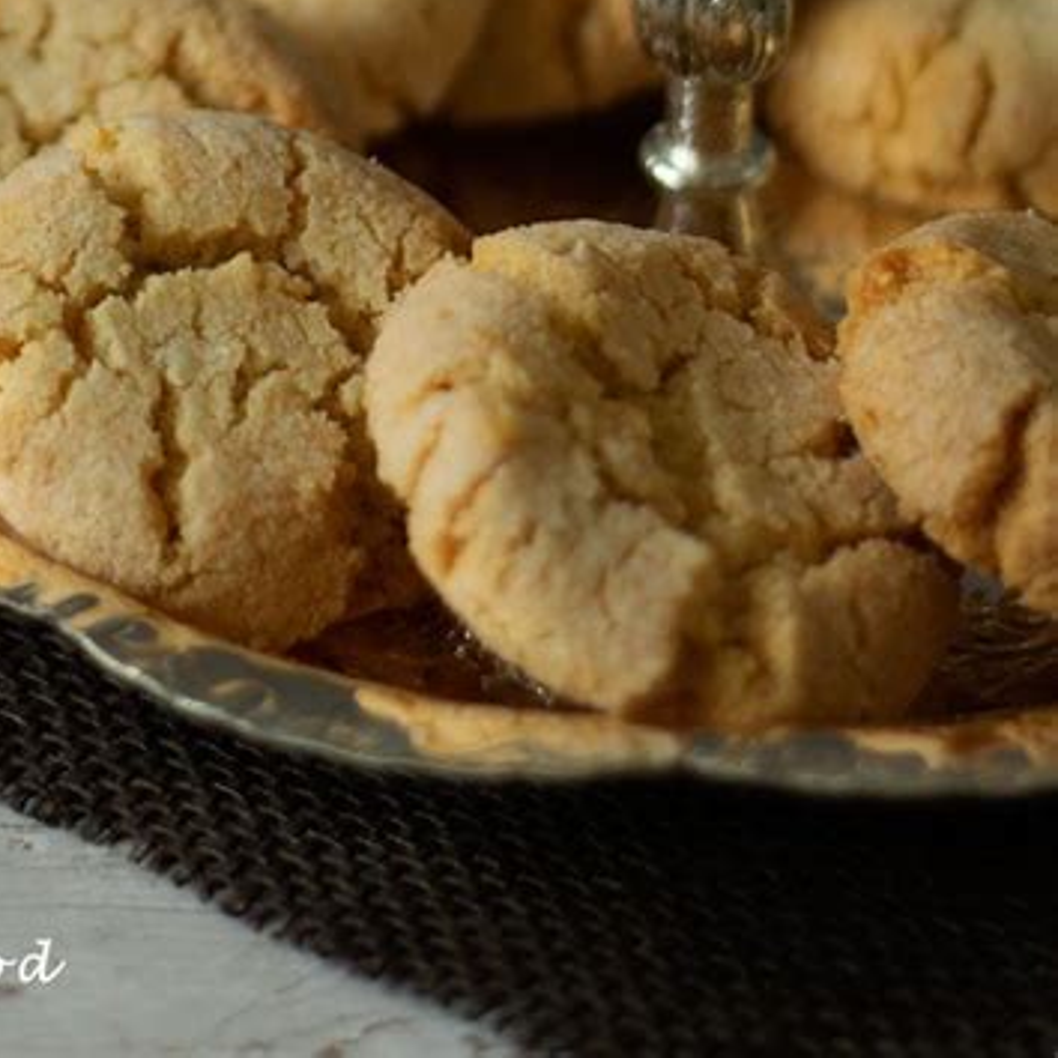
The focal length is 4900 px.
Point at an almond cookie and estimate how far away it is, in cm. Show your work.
Location: (653, 485)
Edges: (407, 294), (910, 700)
Apparent size = √((910 − 407)² + (700 − 294)²) = 646 px
Physical size ≈ 5.8 cm
Distance = focal length × physical size / apparent size = 4900 × 5.8 / 646 = 44.0 cm
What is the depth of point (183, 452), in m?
0.451
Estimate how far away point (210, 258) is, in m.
0.471
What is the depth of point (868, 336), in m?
0.449
